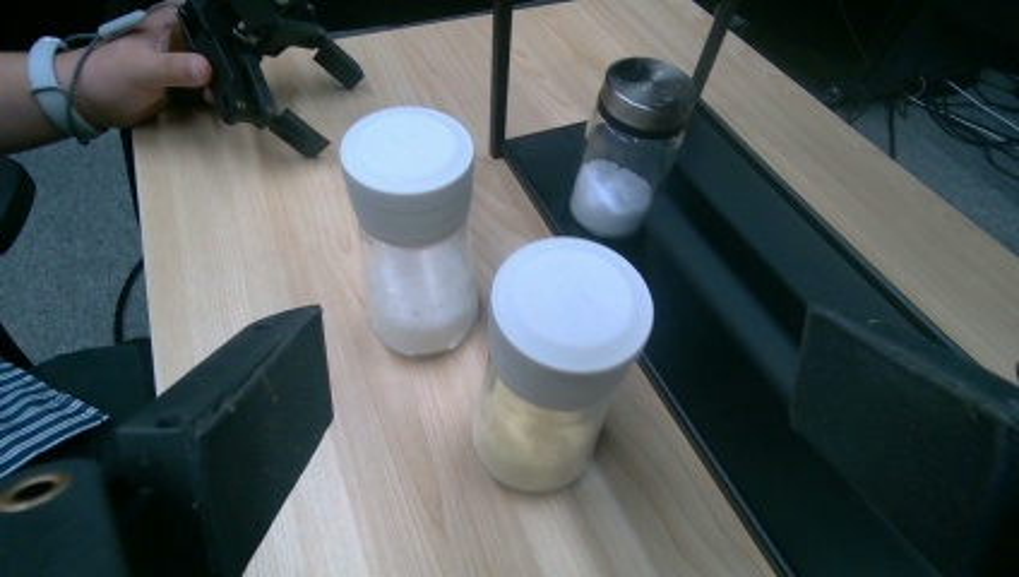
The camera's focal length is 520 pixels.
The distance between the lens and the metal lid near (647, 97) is 11.3 in.
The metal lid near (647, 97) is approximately 1.9 in in width.
